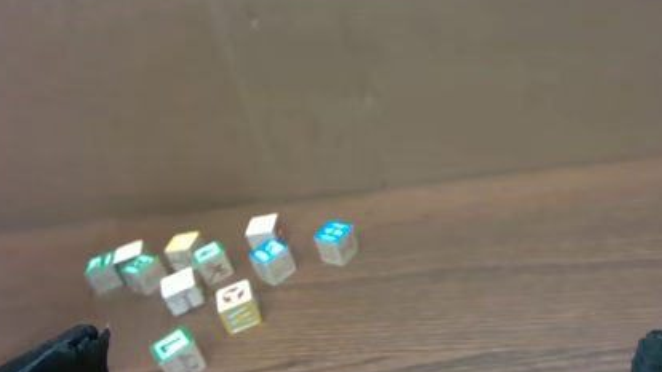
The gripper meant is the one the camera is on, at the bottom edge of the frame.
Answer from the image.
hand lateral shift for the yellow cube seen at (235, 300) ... left: 0.135m
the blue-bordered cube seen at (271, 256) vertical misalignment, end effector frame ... down: 0.220m
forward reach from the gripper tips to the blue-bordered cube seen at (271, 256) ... 0.351m
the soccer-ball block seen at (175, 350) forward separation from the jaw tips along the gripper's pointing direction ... 0.246m
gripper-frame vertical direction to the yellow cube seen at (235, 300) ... down
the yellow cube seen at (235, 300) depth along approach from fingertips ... 0.295m
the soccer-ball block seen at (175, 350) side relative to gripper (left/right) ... left
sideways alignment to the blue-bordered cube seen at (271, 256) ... left: 0.114m
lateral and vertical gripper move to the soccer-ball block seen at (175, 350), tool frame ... left: 0.173m, down: 0.240m
